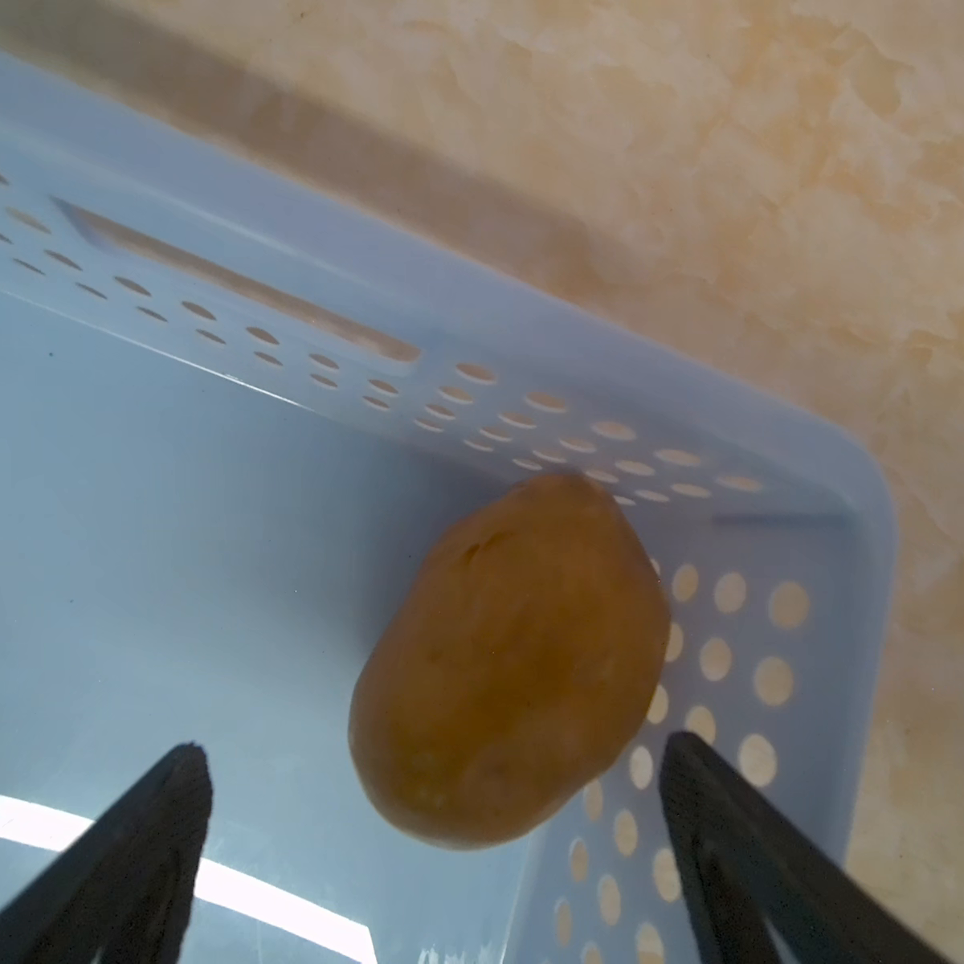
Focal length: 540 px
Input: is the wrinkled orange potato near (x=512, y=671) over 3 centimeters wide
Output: Yes.
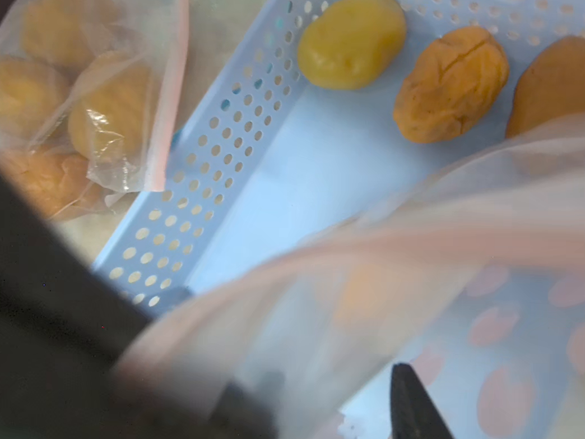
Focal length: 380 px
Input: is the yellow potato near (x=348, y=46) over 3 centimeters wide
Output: Yes.
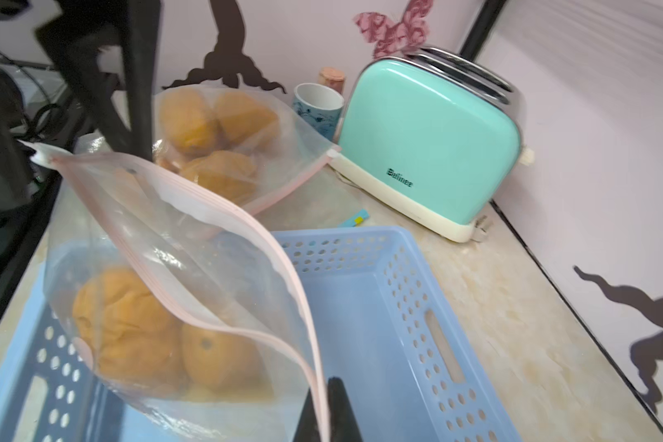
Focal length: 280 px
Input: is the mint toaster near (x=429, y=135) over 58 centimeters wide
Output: No.
